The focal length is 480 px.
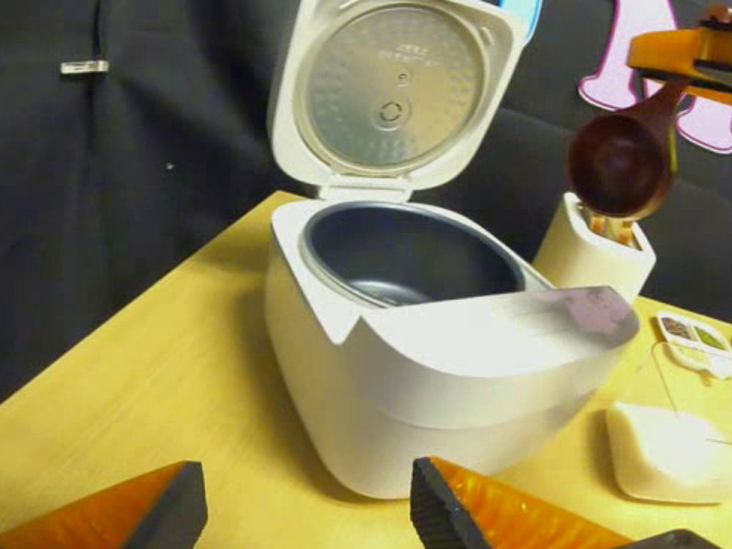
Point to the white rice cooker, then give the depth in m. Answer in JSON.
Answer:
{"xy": [422, 364], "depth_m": 0.233}

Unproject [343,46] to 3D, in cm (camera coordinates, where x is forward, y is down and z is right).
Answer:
(36.8, -22.3, -1.4)

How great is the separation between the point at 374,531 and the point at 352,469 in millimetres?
73

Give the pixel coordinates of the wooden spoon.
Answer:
(621, 163)

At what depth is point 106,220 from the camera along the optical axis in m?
0.848

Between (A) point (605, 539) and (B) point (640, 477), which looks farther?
(B) point (640, 477)

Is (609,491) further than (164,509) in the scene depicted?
Yes

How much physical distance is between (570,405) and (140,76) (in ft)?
2.862

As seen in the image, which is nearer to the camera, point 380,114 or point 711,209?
point 380,114

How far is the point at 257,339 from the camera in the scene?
1.597 ft

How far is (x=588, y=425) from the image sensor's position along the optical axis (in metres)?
0.465

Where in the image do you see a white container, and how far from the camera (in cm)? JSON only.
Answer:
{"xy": [671, 450], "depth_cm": 37.2}

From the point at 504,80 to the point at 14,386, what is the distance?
102.0cm

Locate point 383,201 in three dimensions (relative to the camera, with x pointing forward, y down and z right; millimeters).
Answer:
(499, -88, 20)

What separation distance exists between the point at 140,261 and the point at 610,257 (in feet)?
2.810

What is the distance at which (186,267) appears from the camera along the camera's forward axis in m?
0.572

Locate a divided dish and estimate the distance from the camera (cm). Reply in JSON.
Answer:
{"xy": [697, 337], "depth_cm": 64.6}

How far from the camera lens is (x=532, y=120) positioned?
2.448ft

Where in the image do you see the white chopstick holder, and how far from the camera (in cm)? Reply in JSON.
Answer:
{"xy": [594, 252], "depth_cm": 52.8}

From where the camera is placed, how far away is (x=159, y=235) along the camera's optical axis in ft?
2.956

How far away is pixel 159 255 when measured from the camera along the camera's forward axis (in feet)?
3.021

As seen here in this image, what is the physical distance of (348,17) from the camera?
0.346m
